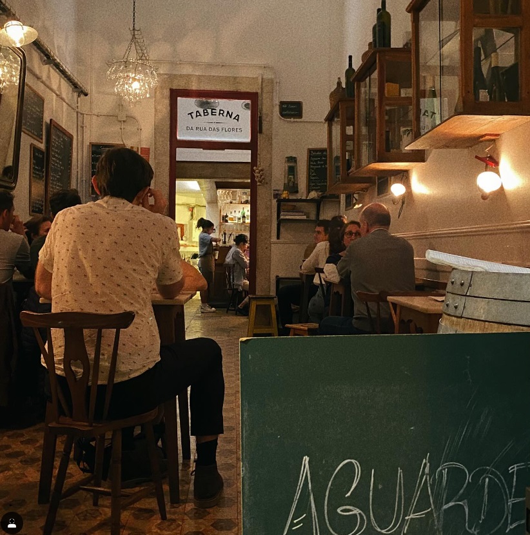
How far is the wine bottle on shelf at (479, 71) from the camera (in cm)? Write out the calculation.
Opposite edges: (474, 46), (482, 101)
Actual span ≈ 24.9 cm
Span in pixels = √((482 − 474)² + (101 − 46)²) = 56 px
Focal length ≈ 590 px
Depth = focal length × actual span ÷ span in pixels = 590 × 24.9 ÷ 56 = 262.3 cm
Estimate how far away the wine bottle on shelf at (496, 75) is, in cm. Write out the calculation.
Opposite edges: (498, 49), (497, 101)
Actual span ≈ 23.5 cm
Span in pixels = √((498 − 497)² + (101 − 49)²) = 52 px
Depth = focal length × actual span ÷ span in pixels = 590 × 23.5 ÷ 52 = 266.6 cm
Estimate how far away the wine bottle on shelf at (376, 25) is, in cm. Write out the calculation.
Opposite edges: (378, 8), (377, 47)
Actual span ≈ 33.0 cm
Span in pixels = √((378 − 377)² + (47 − 8)²) = 39 px
Depth = focal length × actual span ÷ span in pixels = 590 × 33.0 ÷ 39 = 499.2 cm
